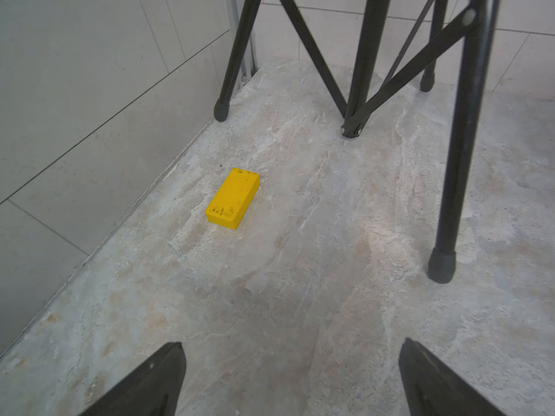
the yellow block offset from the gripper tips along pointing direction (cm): 13.3
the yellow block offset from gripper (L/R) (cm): 6.3 to the left
